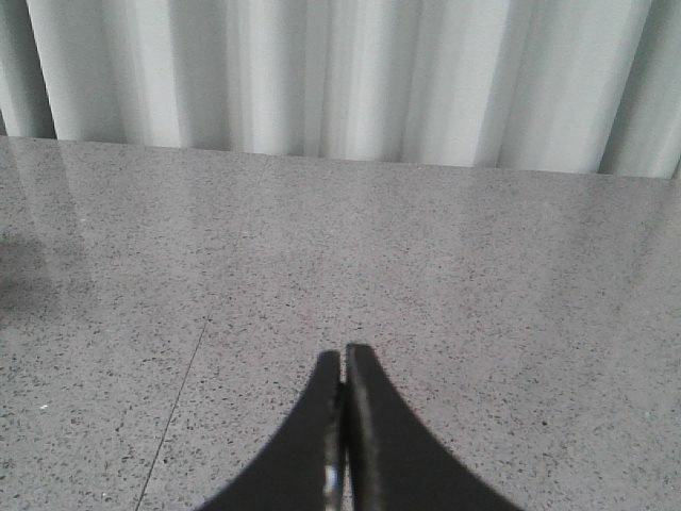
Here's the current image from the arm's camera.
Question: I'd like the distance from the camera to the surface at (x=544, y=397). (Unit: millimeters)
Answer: 361

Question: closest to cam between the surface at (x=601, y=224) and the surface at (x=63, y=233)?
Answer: surface at (x=63, y=233)

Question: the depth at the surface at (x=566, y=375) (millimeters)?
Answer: 380

